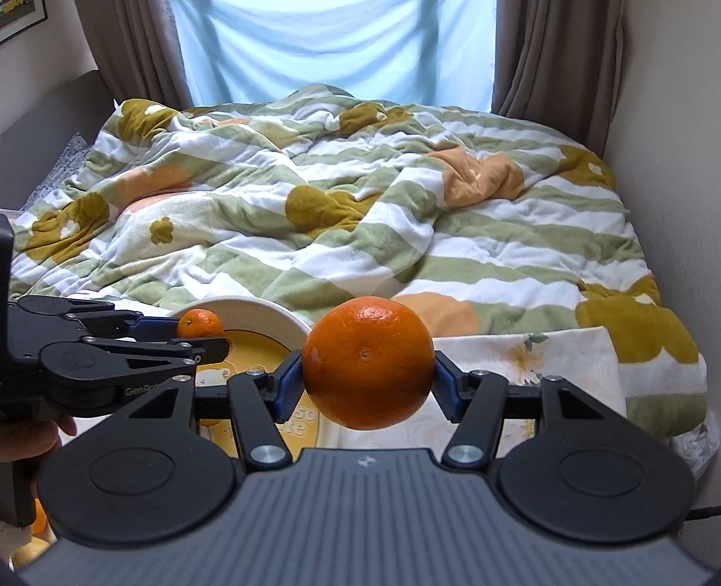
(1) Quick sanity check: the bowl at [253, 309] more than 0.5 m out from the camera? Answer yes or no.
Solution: no
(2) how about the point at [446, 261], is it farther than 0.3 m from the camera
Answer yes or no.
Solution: yes
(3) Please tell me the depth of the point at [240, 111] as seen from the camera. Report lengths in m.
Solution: 1.057
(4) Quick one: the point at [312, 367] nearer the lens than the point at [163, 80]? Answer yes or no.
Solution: yes
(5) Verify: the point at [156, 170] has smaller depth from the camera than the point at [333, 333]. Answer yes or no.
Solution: no
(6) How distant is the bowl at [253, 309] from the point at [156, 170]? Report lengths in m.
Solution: 0.696
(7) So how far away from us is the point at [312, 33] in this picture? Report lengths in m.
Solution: 1.036
